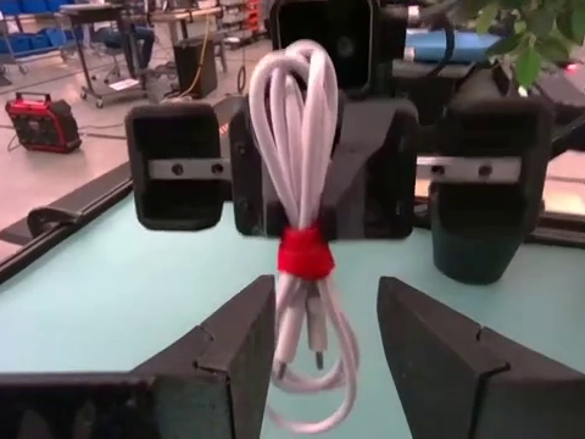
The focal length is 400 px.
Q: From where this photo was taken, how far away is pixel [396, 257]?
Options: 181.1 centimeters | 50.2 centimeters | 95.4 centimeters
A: 50.2 centimeters
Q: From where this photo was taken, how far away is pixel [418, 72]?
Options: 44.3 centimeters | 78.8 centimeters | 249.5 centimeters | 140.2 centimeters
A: 78.8 centimeters
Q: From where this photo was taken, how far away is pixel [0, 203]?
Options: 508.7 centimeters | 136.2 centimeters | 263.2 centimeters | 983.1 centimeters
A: 263.2 centimeters
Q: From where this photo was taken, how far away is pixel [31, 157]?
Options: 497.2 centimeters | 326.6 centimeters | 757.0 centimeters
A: 326.6 centimeters
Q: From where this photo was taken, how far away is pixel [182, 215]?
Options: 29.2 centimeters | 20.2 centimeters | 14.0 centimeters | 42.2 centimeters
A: 20.2 centimeters
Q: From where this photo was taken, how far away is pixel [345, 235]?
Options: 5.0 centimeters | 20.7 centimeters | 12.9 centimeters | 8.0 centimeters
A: 12.9 centimeters
